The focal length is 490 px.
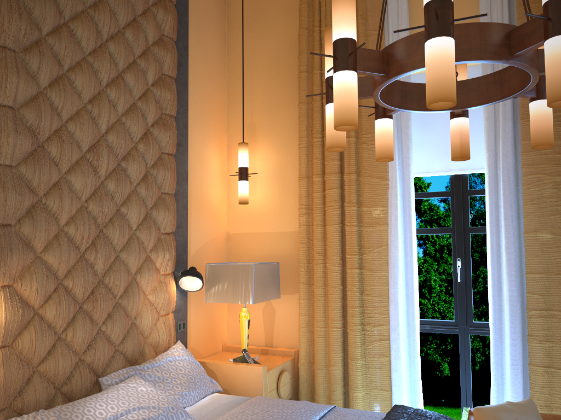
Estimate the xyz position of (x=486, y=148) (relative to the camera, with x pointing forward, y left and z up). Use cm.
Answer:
(354, -150, 52)

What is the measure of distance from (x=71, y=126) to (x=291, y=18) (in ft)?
7.88

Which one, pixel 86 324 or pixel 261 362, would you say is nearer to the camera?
pixel 86 324

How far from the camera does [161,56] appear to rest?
11.5 ft

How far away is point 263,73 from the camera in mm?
4413

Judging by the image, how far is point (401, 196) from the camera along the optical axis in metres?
3.76

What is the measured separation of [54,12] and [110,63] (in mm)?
443

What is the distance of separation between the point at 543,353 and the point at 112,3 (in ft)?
12.0

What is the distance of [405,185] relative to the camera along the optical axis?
376cm

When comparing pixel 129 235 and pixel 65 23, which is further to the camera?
pixel 129 235

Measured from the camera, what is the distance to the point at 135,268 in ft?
10.4

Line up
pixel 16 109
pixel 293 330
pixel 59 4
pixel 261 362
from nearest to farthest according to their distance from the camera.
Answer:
pixel 16 109 < pixel 59 4 < pixel 261 362 < pixel 293 330

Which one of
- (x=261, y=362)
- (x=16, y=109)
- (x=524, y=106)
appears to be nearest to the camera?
(x=16, y=109)

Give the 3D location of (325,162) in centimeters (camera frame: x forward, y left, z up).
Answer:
(390, -36, 47)

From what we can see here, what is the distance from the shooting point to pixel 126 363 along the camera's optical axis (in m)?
3.07

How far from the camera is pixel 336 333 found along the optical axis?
3769mm

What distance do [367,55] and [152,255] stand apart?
2168 millimetres

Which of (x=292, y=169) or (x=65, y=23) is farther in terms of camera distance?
(x=292, y=169)

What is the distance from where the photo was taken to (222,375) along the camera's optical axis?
11.8 ft

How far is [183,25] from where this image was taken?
3.85 meters

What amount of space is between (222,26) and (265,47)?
1.57 ft

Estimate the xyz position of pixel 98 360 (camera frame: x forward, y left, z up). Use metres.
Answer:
(2.85, 1.06, -0.82)

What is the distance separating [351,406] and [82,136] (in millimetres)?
2688
